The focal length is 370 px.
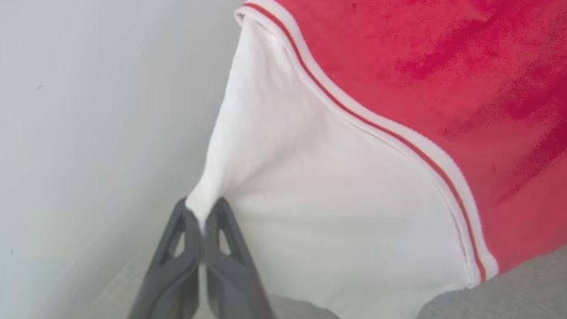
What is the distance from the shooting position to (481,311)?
0.927 feet

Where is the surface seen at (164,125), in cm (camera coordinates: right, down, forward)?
(-16.7, -4.9, 50.0)

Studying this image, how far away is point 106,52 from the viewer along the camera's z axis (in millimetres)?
396

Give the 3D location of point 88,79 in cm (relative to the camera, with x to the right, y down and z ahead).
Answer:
(-22.4, -9.4, 39.8)

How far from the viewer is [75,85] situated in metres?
0.39

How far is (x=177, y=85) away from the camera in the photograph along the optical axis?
48.0 cm

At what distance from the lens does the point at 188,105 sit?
1.671ft

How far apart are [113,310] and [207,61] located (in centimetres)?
33.1

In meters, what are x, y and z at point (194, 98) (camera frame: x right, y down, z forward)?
(-0.126, -0.086, 0.509)

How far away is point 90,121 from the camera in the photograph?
422 millimetres

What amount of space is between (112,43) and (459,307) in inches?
16.35

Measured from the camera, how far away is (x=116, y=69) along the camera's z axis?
41.4 cm

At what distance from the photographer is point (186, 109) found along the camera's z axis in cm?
51.1

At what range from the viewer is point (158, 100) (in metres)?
0.47
